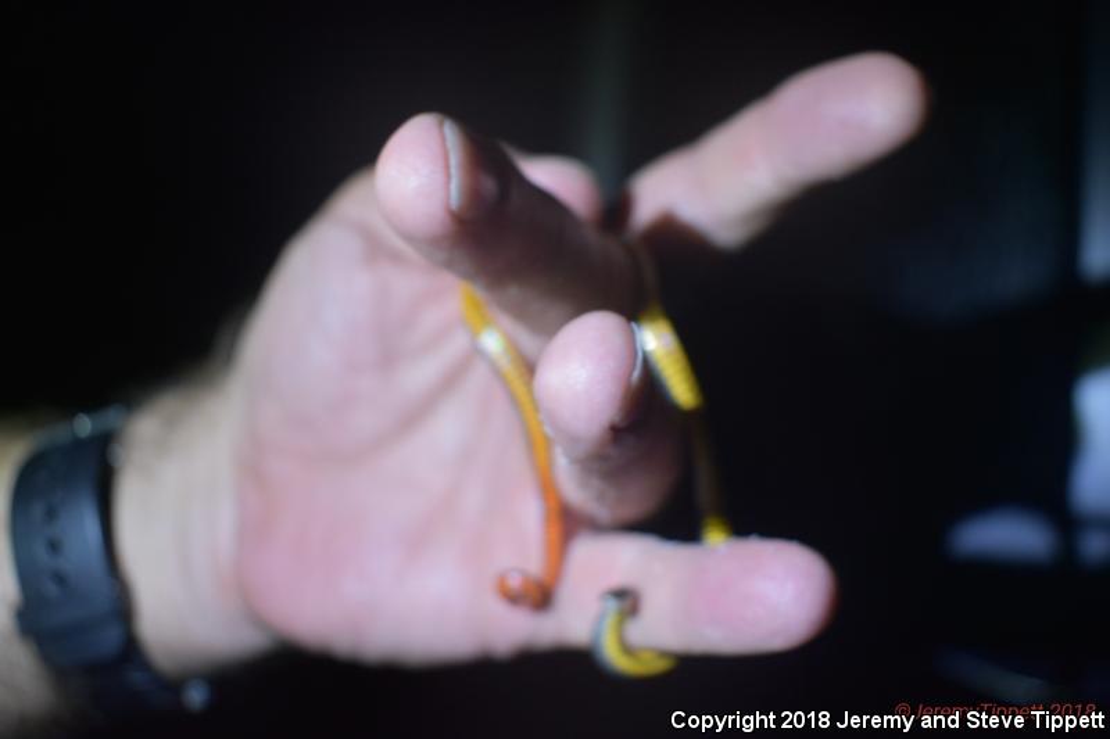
Query: Using depth, how far is the small snake @ (x=539, y=442) from the black wristwatch @ (x=83, y=573)?
A: 12.2 cm
B: 17.3 cm
Result: A
Query: How do the black wristwatch and the small snake compare, which is closer to the camera?
A: the small snake
B: the black wristwatch
Result: A
